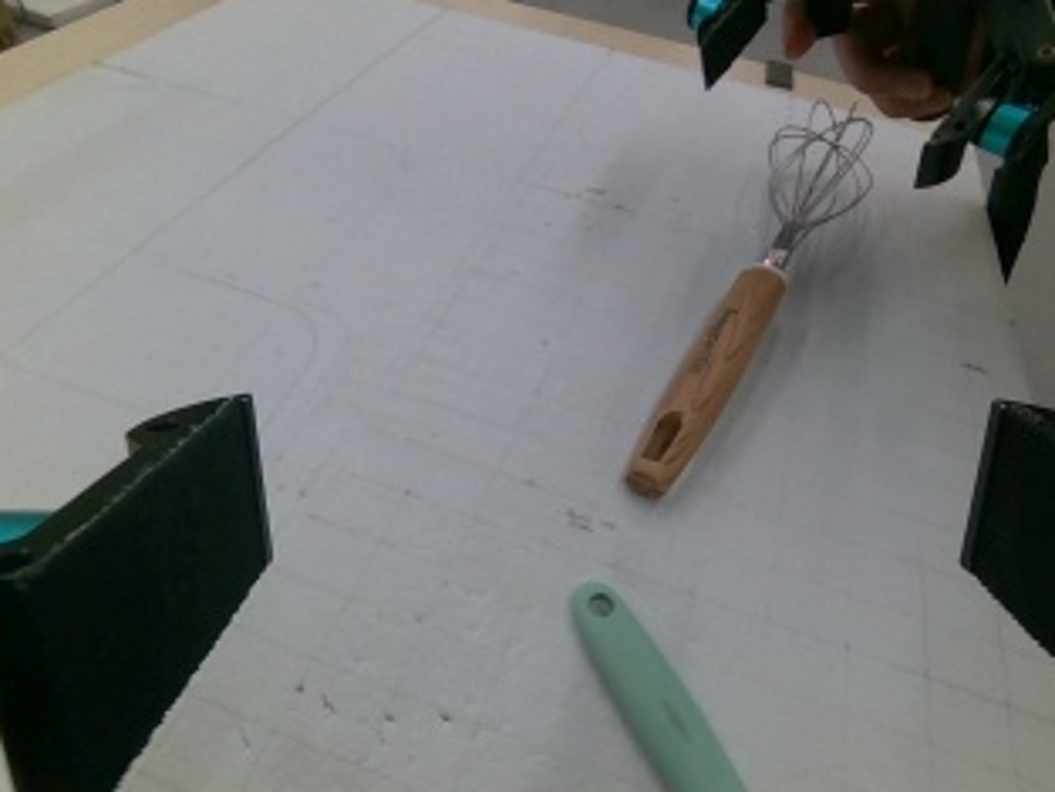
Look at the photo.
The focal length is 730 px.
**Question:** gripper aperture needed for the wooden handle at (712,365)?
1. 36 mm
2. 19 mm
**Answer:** 2.

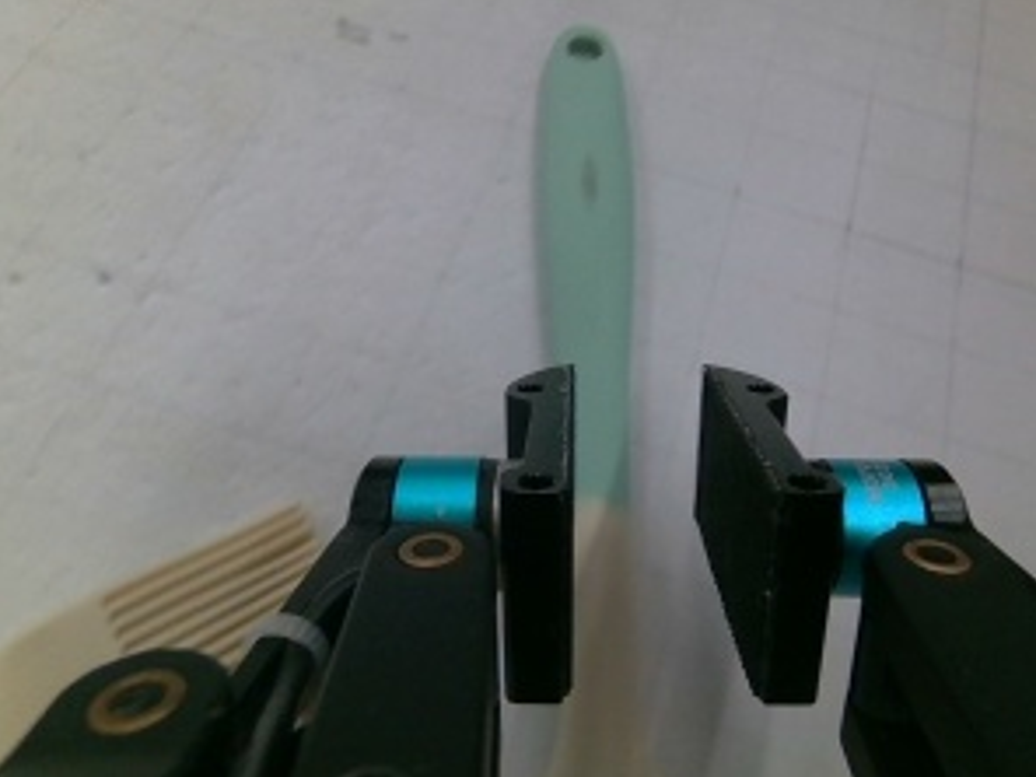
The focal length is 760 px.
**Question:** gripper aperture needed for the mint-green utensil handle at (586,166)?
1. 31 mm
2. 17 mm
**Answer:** 2.

